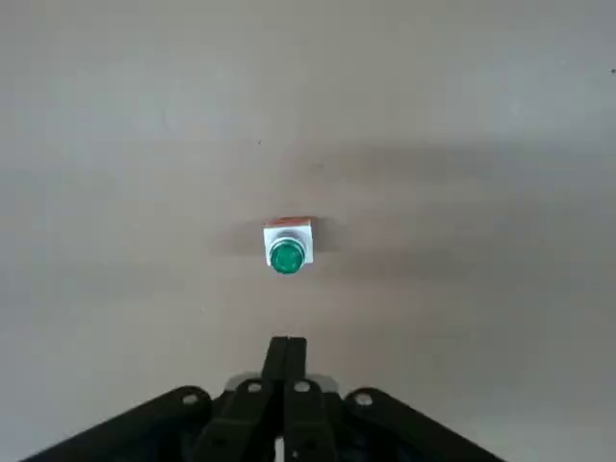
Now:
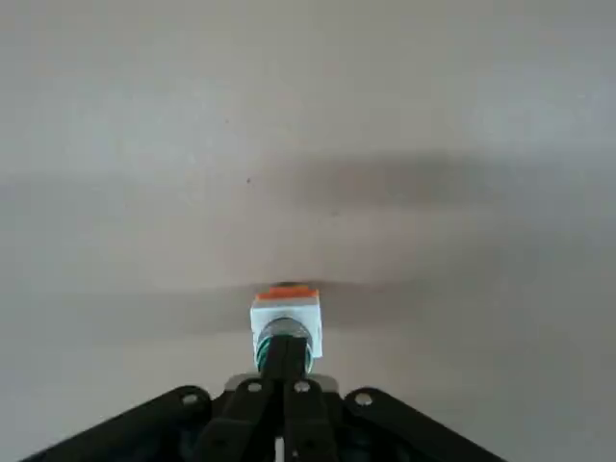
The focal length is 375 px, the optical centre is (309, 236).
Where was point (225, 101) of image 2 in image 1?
[242, 86]
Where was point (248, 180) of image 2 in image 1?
[259, 143]
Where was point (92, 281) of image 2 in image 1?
[147, 219]
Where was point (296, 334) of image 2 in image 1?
[295, 243]
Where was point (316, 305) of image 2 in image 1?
[308, 225]
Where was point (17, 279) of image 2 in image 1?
[92, 219]
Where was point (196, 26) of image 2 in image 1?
[221, 31]
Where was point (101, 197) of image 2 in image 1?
[153, 157]
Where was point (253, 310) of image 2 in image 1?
[265, 229]
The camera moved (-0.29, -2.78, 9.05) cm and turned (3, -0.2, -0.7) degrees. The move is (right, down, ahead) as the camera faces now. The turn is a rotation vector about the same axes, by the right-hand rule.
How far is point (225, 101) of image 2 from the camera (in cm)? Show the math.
In image 1: (242, 86)
Lens distortion: small
Without the rotation = (242, 86) rotated by (-3, 0.2, 0.7) degrees = (246, 108)
Shift in x = 246 - 225 = 21 px
Pixels from centre = 246 - 309 = -63 px
Depth = (focal length · move right - pixels from centre · move ahead) / shift = (375 · (-0.29) - (-63) · 9.05) / 21 = (-108.75 - (-570.15)) / 21 = 461.4 / 21 = 22.0 cm
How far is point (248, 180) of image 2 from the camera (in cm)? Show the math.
In image 1: (259, 143)
Lens distortion: small
Without the rotation = (259, 143) rotated by (-3, 0.2, 0.7) degrees = (262, 163)
Shift in y = 163 - 180 = -17 px
Pixels from centre = 163 - 236 = -73 px
Depth = (focal length · move down - pixels from centre · move ahead) / shift = (375 · (-2.78) - (-73) · 9.05) / (-17) = (-1042.5 - (-660.65)) / (-17) = -381.85 / (-17) = 22.5 cm
